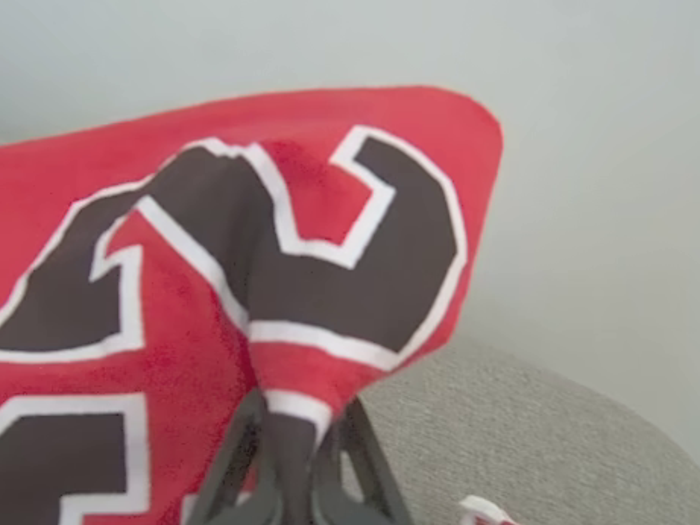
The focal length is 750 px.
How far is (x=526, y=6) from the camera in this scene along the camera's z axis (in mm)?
358

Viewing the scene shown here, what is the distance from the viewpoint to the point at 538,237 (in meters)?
0.427

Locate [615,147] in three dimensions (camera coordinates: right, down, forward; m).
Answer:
(0.133, -0.056, 0.391)

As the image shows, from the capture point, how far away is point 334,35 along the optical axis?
14.80 inches

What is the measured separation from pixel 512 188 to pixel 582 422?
5.53 inches

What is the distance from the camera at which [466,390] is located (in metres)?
0.300

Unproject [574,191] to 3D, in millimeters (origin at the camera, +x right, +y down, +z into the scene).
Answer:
(118, -36, 407)

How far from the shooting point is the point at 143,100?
16.09 inches

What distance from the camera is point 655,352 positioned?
46.3 centimetres

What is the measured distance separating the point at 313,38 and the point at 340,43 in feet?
0.044

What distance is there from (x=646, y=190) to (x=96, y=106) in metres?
0.295

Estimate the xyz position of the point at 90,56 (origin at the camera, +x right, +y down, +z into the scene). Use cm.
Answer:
(-13.4, -10.5, 39.8)

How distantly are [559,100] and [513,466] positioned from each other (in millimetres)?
191

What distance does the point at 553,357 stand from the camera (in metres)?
0.476

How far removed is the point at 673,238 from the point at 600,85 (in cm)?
10.0

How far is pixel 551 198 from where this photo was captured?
1.350ft

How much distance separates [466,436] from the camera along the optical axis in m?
0.276
